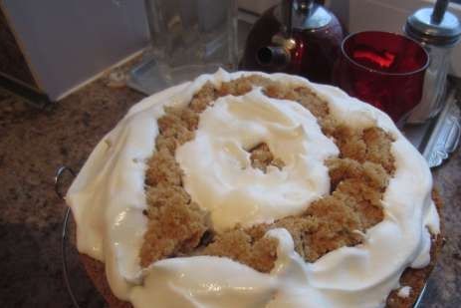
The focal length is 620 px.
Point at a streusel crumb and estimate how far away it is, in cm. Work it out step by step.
Position in the image: (306, 226)
Endpoints: (148, 198), (391, 174)
Size in pixels = √((391 − 148)² + (198 − 174)²) = 244 px
Physical size ≈ 16.1 cm
Distance from the camera = focal length × physical size ÷ size in pixels = 620 × 16.1 ÷ 244 = 40.9 cm
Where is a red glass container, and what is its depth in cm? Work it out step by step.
Position in the image: (382, 71)
Endpoints: (341, 49), (421, 92)
Size in pixels = √((421 − 341)² + (92 − 49)²) = 91 px
Physical size ≈ 8.2 cm
Distance from the camera = focal length × physical size ÷ size in pixels = 620 × 8.2 ÷ 91 = 55.9 cm
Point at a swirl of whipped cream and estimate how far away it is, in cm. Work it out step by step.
Position in the image: (234, 165)
Endpoints: (184, 173), (334, 146)
Size in pixels = √((334 − 184)² + (173 − 146)²) = 152 px
Physical size ≈ 10.7 cm
Distance from the camera = focal length × physical size ÷ size in pixels = 620 × 10.7 ÷ 152 = 43.6 cm
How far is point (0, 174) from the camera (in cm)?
55.1
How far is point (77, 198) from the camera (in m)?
0.423
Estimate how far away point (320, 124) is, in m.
0.473
